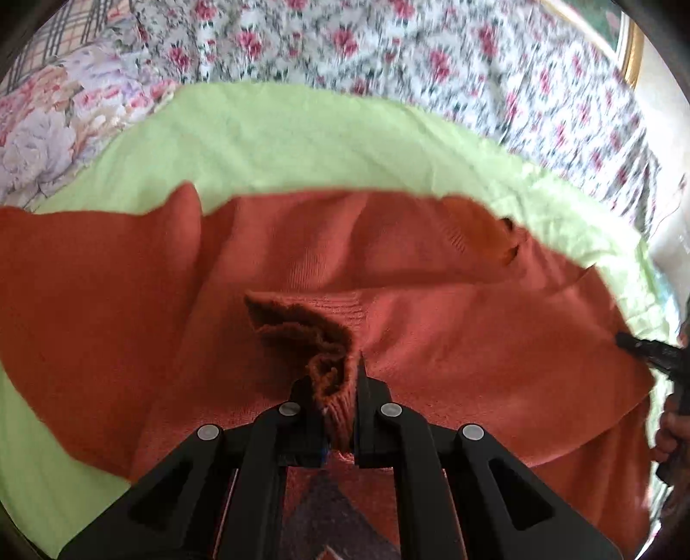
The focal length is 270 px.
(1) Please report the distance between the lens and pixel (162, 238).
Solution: 5.8 in.
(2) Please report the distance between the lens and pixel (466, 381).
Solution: 5.6 in.
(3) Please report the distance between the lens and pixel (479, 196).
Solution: 11.2 in.
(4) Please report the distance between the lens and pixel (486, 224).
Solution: 8.6 in.
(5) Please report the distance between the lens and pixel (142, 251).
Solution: 5.7 in.
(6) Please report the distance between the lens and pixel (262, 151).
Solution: 9.6 in.
